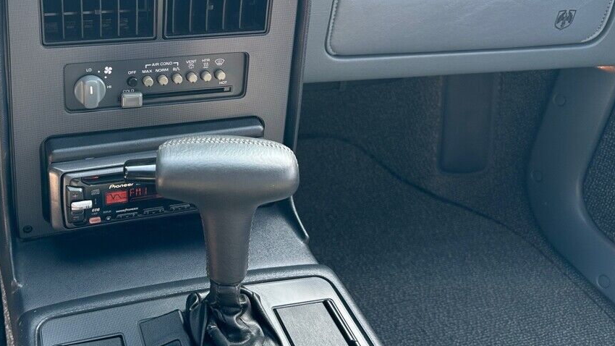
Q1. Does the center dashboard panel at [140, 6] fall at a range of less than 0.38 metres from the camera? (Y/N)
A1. N

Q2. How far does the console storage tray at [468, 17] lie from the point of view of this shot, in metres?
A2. Roughly 1.094 metres from the viewpoint.

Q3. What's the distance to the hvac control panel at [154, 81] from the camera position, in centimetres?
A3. Somewhere near 92.2 centimetres.

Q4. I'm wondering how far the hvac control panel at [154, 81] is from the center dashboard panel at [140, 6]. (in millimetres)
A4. Approximately 72 millimetres.

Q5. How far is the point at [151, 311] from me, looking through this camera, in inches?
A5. Roughly 34.8 inches from the viewpoint.

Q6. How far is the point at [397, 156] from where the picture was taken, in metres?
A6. Depth: 1.489 metres.

